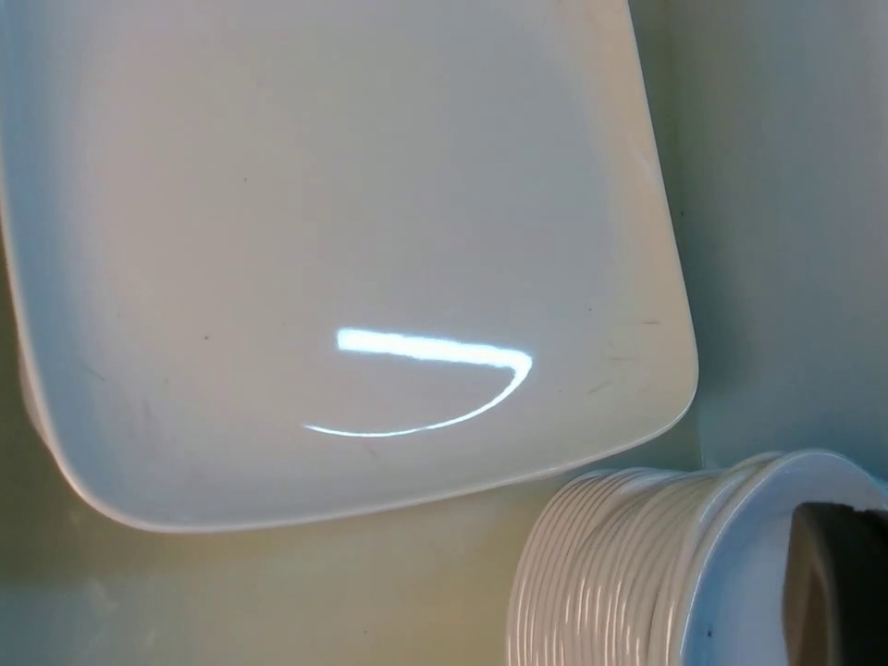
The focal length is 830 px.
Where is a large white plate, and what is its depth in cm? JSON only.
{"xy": [351, 303], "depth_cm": 28.8}
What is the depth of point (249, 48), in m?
0.284
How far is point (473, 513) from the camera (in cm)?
37.3
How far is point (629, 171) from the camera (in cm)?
33.1
